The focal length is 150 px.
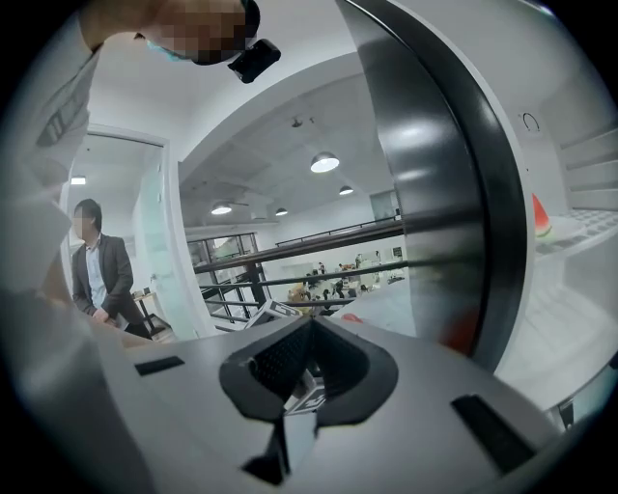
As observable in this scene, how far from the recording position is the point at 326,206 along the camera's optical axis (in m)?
5.247

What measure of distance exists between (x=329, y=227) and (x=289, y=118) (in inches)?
149.20

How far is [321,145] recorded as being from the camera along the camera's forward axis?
2932mm

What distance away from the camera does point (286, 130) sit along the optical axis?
232.3 cm

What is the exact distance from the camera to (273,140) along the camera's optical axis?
2.493 metres

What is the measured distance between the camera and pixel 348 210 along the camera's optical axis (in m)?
5.170

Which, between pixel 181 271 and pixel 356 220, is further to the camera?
pixel 356 220

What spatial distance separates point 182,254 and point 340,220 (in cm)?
482.9

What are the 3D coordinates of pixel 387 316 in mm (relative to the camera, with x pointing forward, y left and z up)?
(355, -206, -200)

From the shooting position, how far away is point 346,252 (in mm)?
4698

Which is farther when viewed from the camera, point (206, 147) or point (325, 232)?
point (325, 232)

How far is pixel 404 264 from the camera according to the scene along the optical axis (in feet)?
2.328

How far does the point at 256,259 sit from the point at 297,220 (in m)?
4.537

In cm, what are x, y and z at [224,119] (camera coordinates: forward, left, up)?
(85.5, 71.4, 101.3)

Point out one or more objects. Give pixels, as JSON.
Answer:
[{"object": "suit", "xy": [116, 269]}, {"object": "red watermelon slice", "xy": [543, 219]}]

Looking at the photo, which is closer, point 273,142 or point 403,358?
point 403,358

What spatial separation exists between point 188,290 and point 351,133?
3.803 meters

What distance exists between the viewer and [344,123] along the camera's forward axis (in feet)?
7.843
